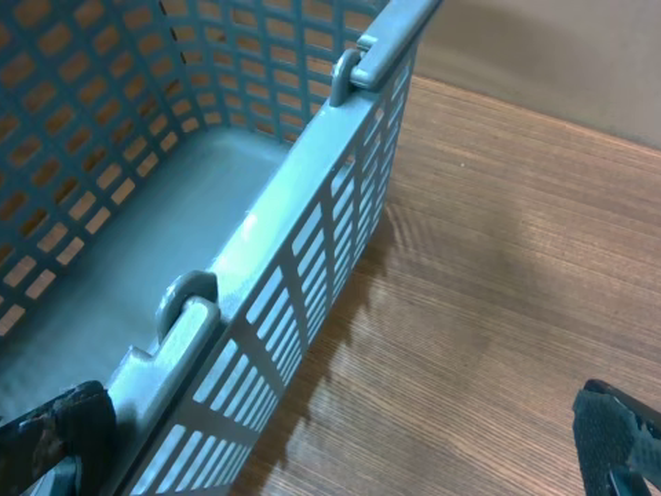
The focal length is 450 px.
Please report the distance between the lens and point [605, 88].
Depth: 450 mm.
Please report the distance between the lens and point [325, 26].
Depth: 324 mm.
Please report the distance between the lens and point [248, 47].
Depth: 398 mm.
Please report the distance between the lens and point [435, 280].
Depth: 418 mm.
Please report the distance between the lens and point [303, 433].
Depth: 363 mm.
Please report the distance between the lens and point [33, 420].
Depth: 75 mm.
